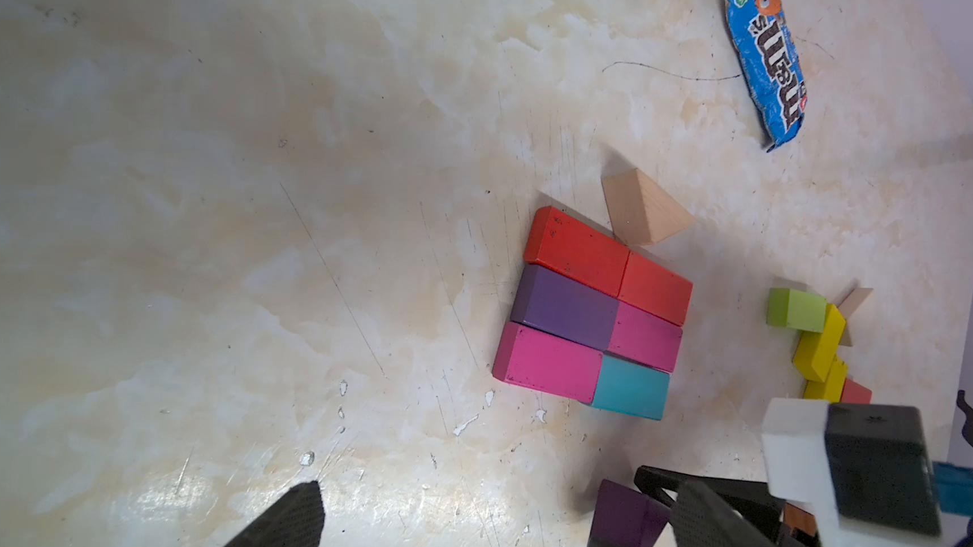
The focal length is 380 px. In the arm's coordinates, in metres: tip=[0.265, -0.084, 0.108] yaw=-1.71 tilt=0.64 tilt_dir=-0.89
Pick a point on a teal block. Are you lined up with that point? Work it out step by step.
Teal block: pixel (634, 387)
Where the gripper would land, going straight down: (401, 401)
Error right in the image ≈ 0.137 m
Error up in the image ≈ -0.006 m (measured parallel to the ground, though from here the point appears above the landing spot)
Image right, in the arm's axes = (cos(yaw), sin(yaw)) = (cos(-1.71), sin(-1.71)) = (-0.139, -0.990)
Image up, in the arm's axes = (-sin(yaw), cos(yaw)) = (0.990, -0.139)
Move = error right * image right + error up * image up = 0.137 * (-0.139, -0.990) + (-0.006) * (0.990, -0.139) = (-0.025, -0.135) m
New position = tip + move = (0.265, -0.084) + (-0.025, -0.135) = (0.240, -0.219) m
Length of the move = sqrt((-0.025)^2 + (-0.135)^2) = 0.137 m
Lined up (within 0.02 m)? 0.137 >= 0.02, so no
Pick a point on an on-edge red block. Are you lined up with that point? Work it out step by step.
On-edge red block: pixel (570, 248)
Where the gripper would land, going straight down: (401, 401)
Error right in the image ≈ 0.087 m
Error up in the image ≈ 0.071 m
Image right, in the arm's axes = (cos(yaw), sin(yaw)) = (cos(-1.71), sin(-1.71)) = (-0.139, -0.990)
Image up, in the arm's axes = (-sin(yaw), cos(yaw)) = (0.990, -0.139)
Move = error right * image right + error up * image up = 0.087 * (-0.139, -0.990) + 0.071 * (0.990, -0.139) = (0.058, -0.096) m
New position = tip + move = (0.265, -0.084) + (0.058, -0.096) = (0.323, -0.180) m
Length of the move = sqrt(0.058^2 + (-0.096)^2) = 0.112 m
Lined up (within 0.02 m)? 0.112 >= 0.02, so no
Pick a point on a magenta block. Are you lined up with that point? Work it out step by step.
Magenta block: pixel (540, 361)
Where the gripper would land, going straight down: (401, 401)
Error right in the image ≈ 0.069 m
Error up in the image ≈ 0.015 m
Image right, in the arm's axes = (cos(yaw), sin(yaw)) = (cos(-1.71), sin(-1.71)) = (-0.139, -0.990)
Image up, in the arm's axes = (-sin(yaw), cos(yaw)) = (0.990, -0.139)
Move = error right * image right + error up * image up = 0.069 * (-0.139, -0.990) + 0.015 * (0.990, -0.139) = (0.005, -0.070) m
New position = tip + move = (0.265, -0.084) + (0.005, -0.070) = (0.270, -0.154) m
Length of the move = sqrt(0.005^2 + (-0.070)^2) = 0.070 m
Lined up (within 0.02 m)? 0.070 >= 0.02, so no
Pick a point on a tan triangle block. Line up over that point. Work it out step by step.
Tan triangle block: pixel (649, 216)
Where the gripper would land, going straight down: (401, 401)
Error right in the image ≈ 0.130 m
Error up in the image ≈ 0.089 m
Image right, in the arm's axes = (cos(yaw), sin(yaw)) = (cos(-1.71), sin(-1.71)) = (-0.139, -0.990)
Image up, in the arm's axes = (-sin(yaw), cos(yaw)) = (0.990, -0.139)
Move = error right * image right + error up * image up = 0.130 * (-0.139, -0.990) + 0.089 * (0.990, -0.139) = (0.070, -0.141) m
New position = tip + move = (0.265, -0.084) + (0.070, -0.141) = (0.335, -0.225) m
Length of the move = sqrt(0.070^2 + (-0.141)^2) = 0.157 m
Lined up before moving (within 0.02 m)? 0.157 >= 0.02, so no
